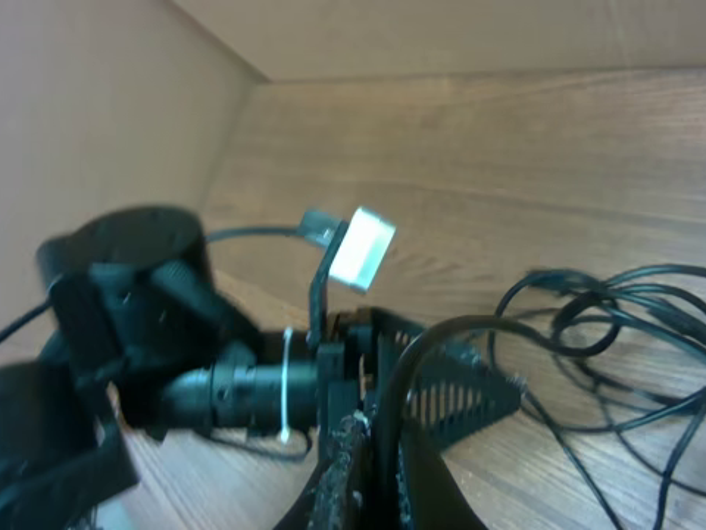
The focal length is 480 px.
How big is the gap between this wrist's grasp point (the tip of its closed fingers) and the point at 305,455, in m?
0.572

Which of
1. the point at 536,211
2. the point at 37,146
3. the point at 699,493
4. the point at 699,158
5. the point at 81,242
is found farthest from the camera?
the point at 37,146

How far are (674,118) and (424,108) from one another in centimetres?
32.5

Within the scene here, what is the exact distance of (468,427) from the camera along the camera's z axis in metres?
0.235

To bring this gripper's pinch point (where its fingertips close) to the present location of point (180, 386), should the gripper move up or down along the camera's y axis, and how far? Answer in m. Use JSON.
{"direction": "down", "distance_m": 0.028}

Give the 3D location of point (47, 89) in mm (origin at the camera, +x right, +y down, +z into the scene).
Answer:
(-475, -276, 784)

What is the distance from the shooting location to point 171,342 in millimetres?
230

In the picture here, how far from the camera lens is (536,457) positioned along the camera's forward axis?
438mm

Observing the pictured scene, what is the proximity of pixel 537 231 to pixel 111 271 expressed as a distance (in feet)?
1.400

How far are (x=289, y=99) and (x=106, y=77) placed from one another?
303mm

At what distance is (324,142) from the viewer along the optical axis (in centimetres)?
79.7

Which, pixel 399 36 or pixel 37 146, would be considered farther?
pixel 37 146

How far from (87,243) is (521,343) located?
0.400 m

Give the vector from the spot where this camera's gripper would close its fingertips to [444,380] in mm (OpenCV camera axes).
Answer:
(37, 22, 135)

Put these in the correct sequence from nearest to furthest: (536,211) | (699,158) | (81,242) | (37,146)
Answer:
(81,242)
(699,158)
(536,211)
(37,146)

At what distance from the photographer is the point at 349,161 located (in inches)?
29.26

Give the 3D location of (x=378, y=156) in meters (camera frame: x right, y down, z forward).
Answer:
(0.040, -0.160, 0.703)

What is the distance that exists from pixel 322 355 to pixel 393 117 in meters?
0.548

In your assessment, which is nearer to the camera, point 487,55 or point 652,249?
point 652,249

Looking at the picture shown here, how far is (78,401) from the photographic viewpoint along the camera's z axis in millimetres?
246

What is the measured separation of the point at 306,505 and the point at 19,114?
2.977 ft

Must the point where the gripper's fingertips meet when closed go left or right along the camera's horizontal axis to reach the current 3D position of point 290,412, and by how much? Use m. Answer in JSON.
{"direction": "left", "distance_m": 0.040}

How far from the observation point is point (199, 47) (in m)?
0.914

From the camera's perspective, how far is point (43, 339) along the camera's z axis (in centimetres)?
86.2

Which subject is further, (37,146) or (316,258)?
(37,146)

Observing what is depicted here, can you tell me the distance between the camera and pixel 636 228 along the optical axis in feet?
1.439

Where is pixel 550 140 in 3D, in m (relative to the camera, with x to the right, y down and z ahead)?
(0.228, -0.143, 0.528)
